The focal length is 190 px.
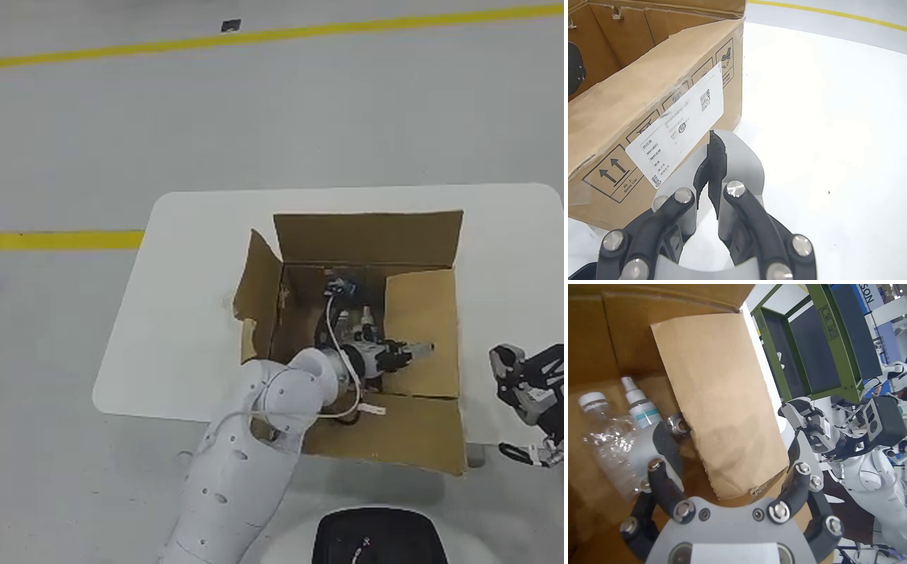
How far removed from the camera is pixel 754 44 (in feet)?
1.554

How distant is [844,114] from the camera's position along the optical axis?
343 mm

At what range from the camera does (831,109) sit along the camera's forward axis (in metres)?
0.348

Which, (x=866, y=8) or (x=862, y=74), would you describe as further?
(x=866, y=8)

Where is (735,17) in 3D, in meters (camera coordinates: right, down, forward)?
(-0.004, -0.130, 0.205)

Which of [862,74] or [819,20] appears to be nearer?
[862,74]

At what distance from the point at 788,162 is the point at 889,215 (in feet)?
0.450

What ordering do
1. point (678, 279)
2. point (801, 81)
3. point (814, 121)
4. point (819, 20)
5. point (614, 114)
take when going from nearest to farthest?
point (678, 279), point (614, 114), point (814, 121), point (801, 81), point (819, 20)

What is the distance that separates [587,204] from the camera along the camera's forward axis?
0.399ft

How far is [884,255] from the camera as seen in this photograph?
22.0 cm

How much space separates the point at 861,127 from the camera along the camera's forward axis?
1.069 feet

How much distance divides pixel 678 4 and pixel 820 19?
2165 mm

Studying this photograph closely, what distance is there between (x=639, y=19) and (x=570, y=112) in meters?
0.188

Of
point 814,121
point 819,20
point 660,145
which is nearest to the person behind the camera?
point 660,145

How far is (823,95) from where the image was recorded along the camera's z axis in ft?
1.209

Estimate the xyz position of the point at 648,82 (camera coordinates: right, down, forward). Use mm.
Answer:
(-78, -49, 155)

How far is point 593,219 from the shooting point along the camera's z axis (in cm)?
13.2

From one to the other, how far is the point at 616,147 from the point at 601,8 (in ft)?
0.950

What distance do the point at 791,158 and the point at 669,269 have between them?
0.838ft

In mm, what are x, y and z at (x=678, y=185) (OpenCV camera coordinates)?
(-30, 23, 89)

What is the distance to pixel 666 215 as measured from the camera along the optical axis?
72mm

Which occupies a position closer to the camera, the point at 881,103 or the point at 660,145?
the point at 660,145

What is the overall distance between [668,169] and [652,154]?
36mm
